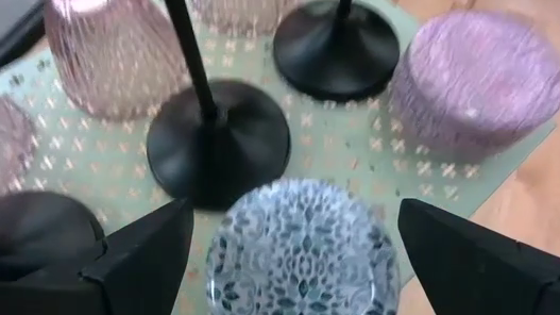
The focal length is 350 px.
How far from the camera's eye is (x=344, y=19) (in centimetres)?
17.7

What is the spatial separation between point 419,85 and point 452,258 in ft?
0.263

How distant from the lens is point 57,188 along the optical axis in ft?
0.517

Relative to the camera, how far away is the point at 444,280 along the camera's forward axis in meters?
0.086

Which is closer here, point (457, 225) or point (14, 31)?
point (457, 225)

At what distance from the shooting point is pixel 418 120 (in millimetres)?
150

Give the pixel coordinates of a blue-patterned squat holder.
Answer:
(302, 261)

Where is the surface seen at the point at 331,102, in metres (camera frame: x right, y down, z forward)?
(0.026, -0.028, 0.180)

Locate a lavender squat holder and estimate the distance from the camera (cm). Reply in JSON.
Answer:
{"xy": [477, 79], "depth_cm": 14.1}

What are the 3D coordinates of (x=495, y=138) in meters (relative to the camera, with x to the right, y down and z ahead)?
(0.086, -0.007, 0.139)

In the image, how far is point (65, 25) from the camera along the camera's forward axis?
143mm

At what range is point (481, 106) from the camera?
136mm

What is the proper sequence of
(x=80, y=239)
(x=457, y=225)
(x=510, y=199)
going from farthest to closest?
(x=510, y=199) → (x=80, y=239) → (x=457, y=225)

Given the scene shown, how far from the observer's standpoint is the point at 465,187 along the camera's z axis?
0.533ft

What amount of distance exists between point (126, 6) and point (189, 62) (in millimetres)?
68

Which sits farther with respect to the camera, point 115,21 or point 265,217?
point 115,21

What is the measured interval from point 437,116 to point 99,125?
161 millimetres

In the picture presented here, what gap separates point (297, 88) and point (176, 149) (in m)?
0.070

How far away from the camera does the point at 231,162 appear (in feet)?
0.501
